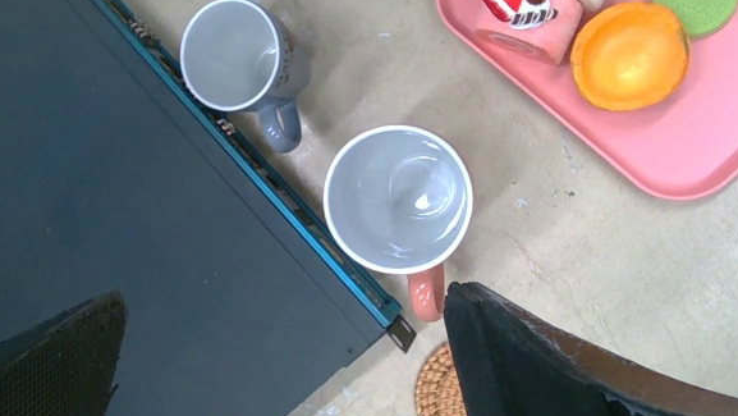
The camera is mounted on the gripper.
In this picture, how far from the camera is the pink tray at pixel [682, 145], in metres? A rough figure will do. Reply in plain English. The pink tray at pixel [682, 145] lies at roughly 0.34 metres from the camera.
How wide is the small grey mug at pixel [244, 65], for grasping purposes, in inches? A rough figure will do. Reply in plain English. In reality, the small grey mug at pixel [244, 65] is 3 inches wide.
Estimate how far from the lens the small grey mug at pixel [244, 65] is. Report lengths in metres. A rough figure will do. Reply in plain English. The small grey mug at pixel [244, 65] appears at a camera distance of 0.36 metres.
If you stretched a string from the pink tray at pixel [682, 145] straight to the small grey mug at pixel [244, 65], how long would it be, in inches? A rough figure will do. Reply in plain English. The real-world distance between the pink tray at pixel [682, 145] and the small grey mug at pixel [244, 65] is approximately 11 inches.
